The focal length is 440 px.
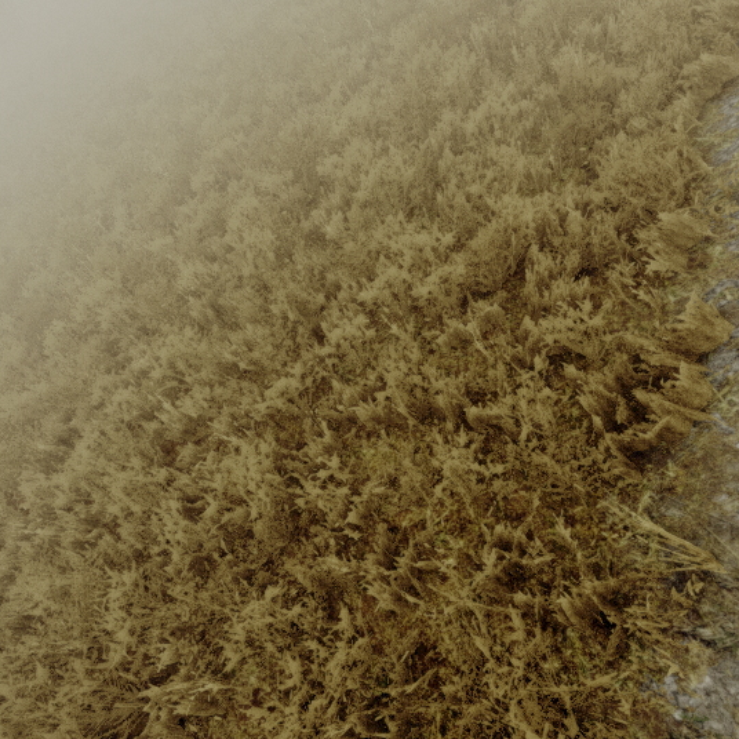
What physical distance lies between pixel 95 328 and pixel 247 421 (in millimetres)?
3551

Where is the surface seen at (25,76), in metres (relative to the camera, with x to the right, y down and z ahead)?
(-18.01, -15.22, 23.87)

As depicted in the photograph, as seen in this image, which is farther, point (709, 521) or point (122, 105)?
point (122, 105)

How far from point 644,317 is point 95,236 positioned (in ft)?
28.4

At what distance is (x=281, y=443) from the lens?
399 centimetres

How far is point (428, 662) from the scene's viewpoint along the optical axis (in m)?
2.58

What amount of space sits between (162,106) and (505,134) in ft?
29.5

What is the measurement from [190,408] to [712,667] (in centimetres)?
404

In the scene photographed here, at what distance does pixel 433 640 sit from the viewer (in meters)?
2.63

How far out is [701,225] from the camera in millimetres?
3185

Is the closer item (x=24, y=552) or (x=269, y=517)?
(x=269, y=517)

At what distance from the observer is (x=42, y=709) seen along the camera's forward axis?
9.77 ft

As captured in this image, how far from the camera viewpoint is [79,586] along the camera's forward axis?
3.12 meters

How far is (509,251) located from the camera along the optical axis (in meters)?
3.94

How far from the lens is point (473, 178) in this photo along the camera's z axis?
458 centimetres

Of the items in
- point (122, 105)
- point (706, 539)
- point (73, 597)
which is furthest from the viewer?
point (122, 105)

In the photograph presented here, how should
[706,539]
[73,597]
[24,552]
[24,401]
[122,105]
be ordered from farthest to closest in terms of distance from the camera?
1. [122,105]
2. [24,401]
3. [24,552]
4. [73,597]
5. [706,539]

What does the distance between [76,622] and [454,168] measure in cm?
559

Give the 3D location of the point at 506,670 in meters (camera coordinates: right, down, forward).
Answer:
(0.64, 1.41, 1.98)

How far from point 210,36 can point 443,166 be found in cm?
965

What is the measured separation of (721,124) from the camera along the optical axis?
3681mm

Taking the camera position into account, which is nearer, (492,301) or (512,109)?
(492,301)

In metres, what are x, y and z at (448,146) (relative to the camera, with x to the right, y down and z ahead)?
(0.89, -2.49, 5.17)
